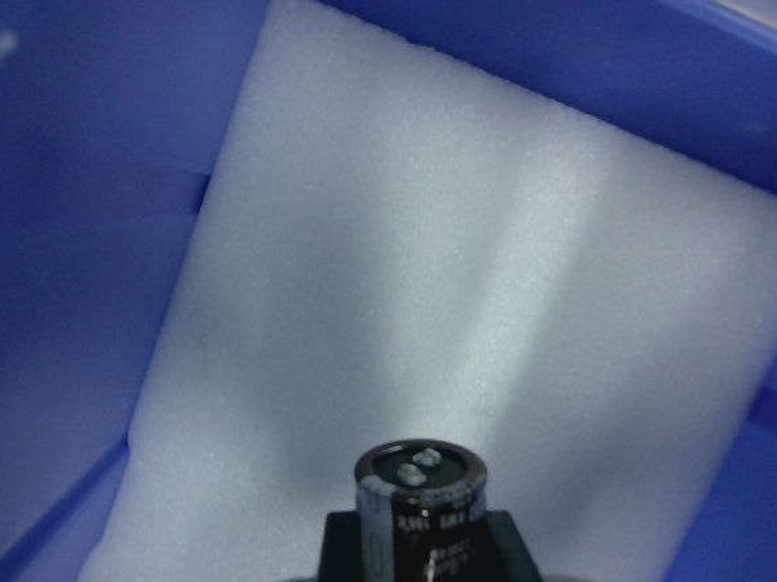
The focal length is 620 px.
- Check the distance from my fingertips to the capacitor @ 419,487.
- It's 2.9 cm.
